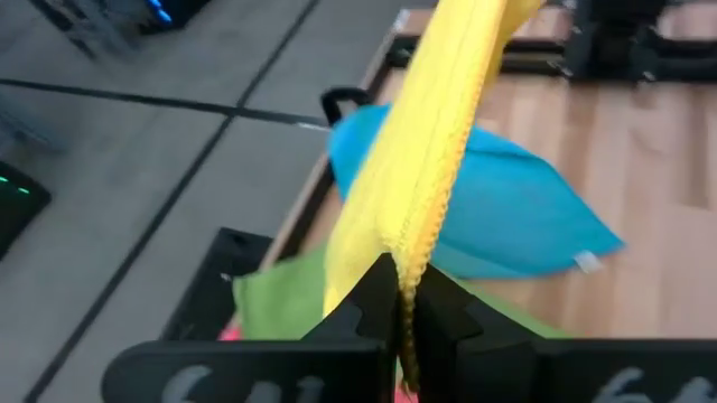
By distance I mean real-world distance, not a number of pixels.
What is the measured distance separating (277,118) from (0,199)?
161.2 cm

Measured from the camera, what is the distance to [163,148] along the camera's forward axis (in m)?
2.208

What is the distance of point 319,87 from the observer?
2136mm

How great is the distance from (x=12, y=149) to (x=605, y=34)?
11.754ft

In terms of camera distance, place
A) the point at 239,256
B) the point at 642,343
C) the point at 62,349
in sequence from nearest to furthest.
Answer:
1. the point at 642,343
2. the point at 239,256
3. the point at 62,349

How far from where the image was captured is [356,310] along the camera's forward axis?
0.068m

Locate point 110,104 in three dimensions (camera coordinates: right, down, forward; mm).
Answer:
(-1853, -739, 2646)

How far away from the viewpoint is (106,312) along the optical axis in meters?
1.662

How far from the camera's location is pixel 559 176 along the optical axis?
491 mm

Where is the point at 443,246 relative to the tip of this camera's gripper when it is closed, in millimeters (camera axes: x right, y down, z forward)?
(98, 37, 373)

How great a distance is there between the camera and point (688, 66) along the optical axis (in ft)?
1.685

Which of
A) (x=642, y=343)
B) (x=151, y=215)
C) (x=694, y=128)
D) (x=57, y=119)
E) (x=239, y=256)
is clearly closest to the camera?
(x=642, y=343)

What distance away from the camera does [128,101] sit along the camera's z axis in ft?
8.623

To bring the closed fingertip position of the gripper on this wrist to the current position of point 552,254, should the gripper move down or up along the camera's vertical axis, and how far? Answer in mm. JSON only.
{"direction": "down", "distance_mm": 42}

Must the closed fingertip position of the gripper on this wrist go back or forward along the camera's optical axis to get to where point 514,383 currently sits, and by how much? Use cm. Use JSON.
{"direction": "back", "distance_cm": 6.9}

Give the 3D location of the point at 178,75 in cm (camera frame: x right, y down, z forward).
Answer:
(-133.9, -94.6, 263.2)

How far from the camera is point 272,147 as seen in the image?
1962 mm

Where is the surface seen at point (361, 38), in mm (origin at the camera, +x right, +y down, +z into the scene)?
(-4, -1057, 2296)

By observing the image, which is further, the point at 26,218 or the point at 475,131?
the point at 26,218

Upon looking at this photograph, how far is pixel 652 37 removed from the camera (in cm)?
54.2

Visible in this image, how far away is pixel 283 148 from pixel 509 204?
159.2cm

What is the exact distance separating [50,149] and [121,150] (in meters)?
0.684

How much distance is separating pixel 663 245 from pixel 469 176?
0.797 feet

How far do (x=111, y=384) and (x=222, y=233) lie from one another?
973 mm

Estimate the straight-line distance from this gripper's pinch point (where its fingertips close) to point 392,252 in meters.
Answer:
0.008

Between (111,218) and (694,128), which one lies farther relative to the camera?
(111,218)

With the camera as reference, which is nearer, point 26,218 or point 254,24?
point 26,218
